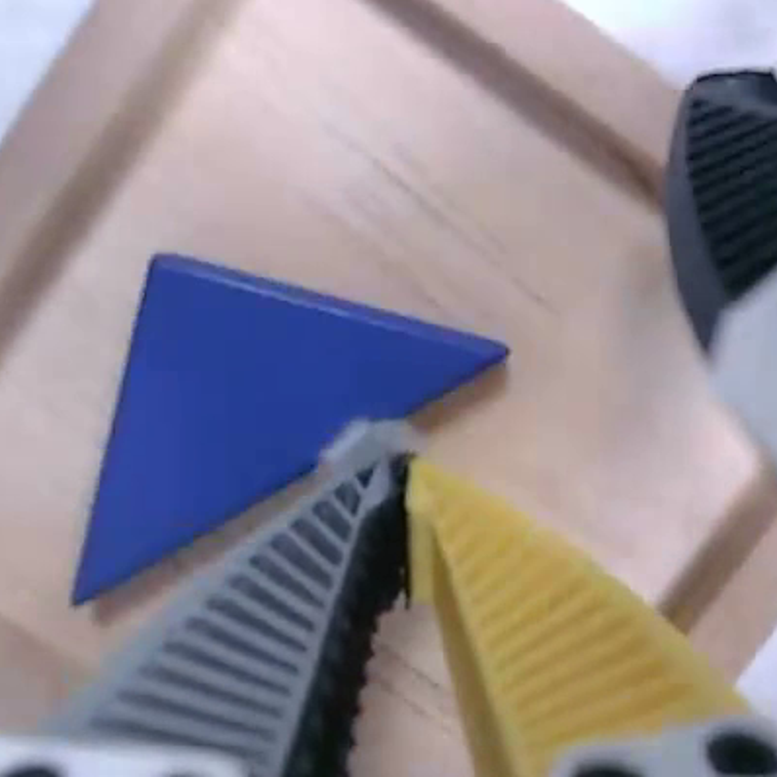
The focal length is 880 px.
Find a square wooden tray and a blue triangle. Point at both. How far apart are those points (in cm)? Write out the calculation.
Square wooden tray: at (84, 116), depth ≈ 11.8 cm
Blue triangle: at (250, 397), depth ≈ 11.7 cm
Offset in the image plane ≈ 4.4 cm
Depth offset = 11.8 − 11.7 = 0.1 cm
Distance = √(offset in the image plane² + depth offset²) = √(4.4² + 0.1²) = 4.4 cm
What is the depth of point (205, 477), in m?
0.118
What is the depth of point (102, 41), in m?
0.118
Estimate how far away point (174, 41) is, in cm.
11.9
